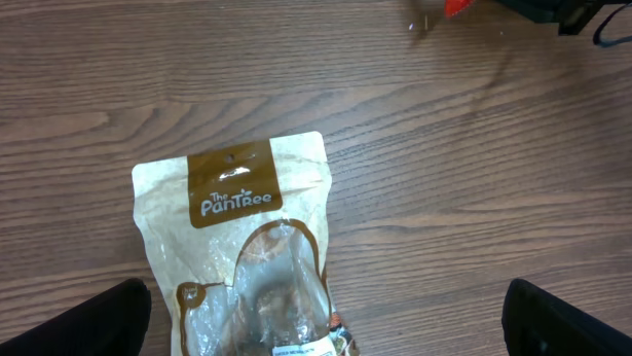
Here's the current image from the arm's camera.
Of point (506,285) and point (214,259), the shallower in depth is point (214,259).
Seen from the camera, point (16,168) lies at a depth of 26.1 cm.
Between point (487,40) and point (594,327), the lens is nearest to point (594,327).
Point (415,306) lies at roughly 29.5 cm from the camera.
